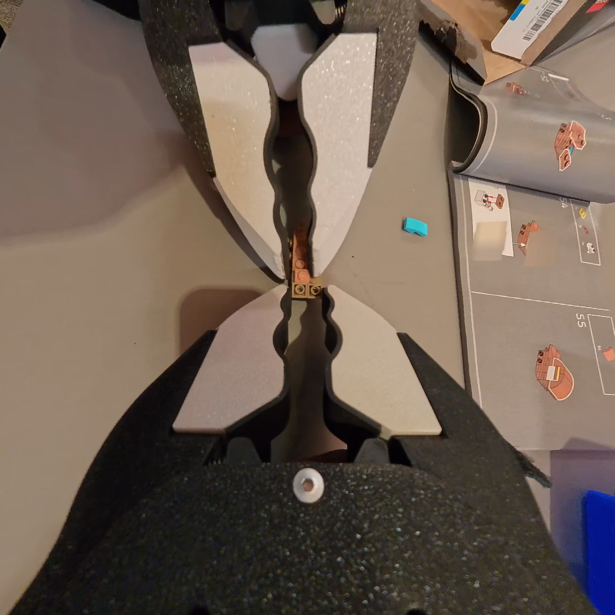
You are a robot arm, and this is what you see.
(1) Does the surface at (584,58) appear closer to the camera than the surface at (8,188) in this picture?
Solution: No.
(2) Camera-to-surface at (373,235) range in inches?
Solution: Roughly 6.7 inches.
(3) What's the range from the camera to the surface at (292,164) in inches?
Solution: About 6.8 inches from the camera.
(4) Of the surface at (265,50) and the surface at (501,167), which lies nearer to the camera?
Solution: The surface at (265,50) is nearer the lens.
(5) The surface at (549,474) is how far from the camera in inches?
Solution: 6.0 inches from the camera.
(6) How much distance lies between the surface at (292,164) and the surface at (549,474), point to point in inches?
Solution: roughly 9.8 inches
